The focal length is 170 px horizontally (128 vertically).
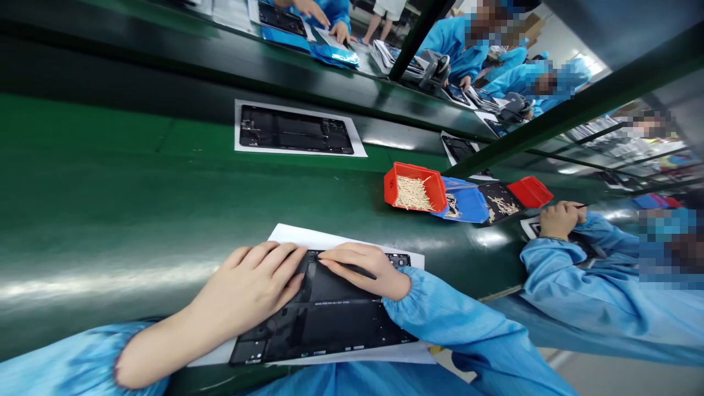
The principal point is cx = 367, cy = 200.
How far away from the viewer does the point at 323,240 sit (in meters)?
0.284

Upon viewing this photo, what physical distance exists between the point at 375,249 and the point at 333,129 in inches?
16.15

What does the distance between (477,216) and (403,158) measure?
0.921 feet

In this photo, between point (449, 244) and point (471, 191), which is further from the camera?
point (471, 191)

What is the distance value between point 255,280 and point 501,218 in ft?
1.962

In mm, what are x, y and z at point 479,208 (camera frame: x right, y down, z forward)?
(269, 27, 414)

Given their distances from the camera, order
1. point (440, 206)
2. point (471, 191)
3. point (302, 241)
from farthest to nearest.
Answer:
1. point (471, 191)
2. point (440, 206)
3. point (302, 241)

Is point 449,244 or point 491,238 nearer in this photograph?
point 449,244

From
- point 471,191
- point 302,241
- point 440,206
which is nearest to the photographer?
point 302,241

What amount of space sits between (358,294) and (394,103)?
991mm

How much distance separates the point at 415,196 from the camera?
38.9 cm

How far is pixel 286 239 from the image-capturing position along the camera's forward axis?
0.881 ft

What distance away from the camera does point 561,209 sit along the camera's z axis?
494mm

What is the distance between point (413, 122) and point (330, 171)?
462 millimetres

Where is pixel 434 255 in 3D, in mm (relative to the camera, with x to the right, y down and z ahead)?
(139, 154, 358)

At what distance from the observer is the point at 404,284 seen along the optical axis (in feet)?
0.810

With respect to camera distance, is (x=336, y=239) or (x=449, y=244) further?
(x=449, y=244)

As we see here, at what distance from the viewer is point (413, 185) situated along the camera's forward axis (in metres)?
0.414

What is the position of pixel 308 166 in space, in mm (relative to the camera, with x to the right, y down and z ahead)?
(-123, -90, 359)

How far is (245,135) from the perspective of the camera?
1.156ft

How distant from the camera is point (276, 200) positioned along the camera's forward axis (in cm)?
29.7

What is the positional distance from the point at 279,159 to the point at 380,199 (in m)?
0.234

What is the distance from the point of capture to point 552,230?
1.574 ft
